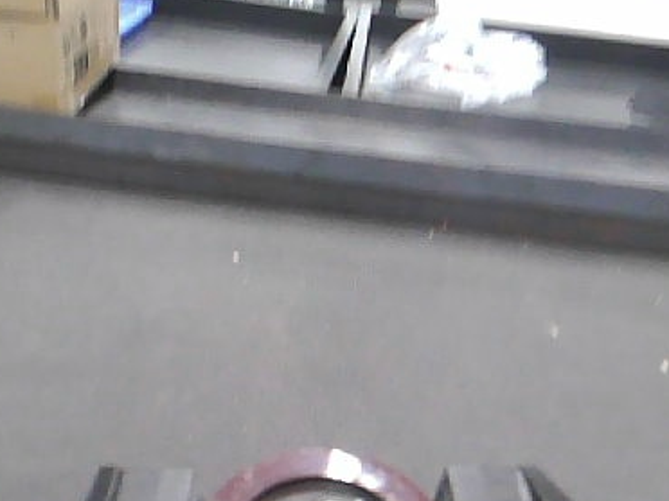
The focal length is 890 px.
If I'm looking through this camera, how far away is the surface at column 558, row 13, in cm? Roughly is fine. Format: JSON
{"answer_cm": 203}

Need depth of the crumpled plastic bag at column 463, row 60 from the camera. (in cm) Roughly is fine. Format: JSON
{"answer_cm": 159}

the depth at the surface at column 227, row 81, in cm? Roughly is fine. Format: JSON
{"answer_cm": 115}

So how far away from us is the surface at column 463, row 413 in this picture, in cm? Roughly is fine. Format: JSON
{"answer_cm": 68}

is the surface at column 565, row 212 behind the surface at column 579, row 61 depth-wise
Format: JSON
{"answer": false}

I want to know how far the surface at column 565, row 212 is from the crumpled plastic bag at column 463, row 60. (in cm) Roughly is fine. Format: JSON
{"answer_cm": 73}

